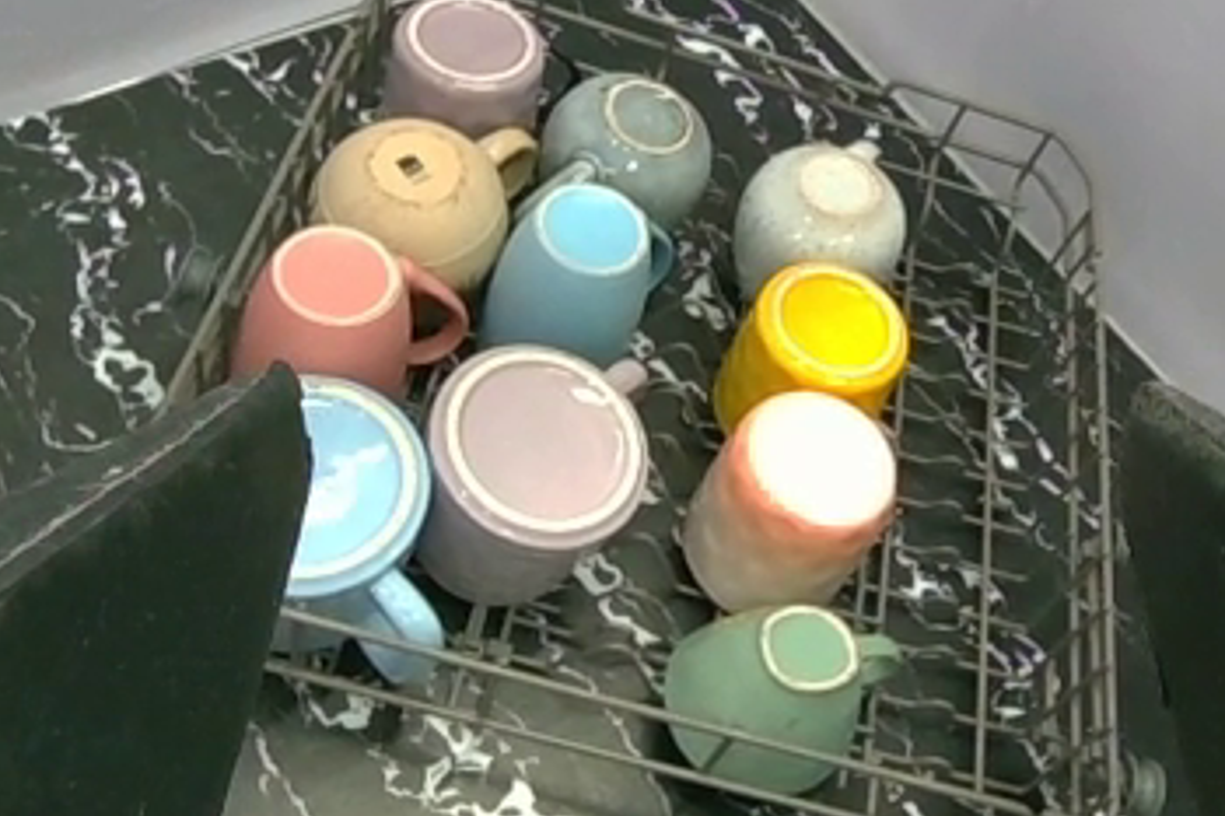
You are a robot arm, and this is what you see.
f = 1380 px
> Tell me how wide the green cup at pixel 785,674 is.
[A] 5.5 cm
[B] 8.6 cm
B
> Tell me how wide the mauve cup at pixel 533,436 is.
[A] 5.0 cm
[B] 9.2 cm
B
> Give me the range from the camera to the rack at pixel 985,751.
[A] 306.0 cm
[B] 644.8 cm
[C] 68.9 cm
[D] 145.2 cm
C
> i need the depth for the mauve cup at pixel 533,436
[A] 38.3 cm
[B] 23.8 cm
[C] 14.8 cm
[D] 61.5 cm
D
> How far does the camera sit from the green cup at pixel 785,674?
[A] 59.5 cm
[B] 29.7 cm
A
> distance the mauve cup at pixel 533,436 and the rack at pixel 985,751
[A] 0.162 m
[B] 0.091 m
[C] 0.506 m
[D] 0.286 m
D
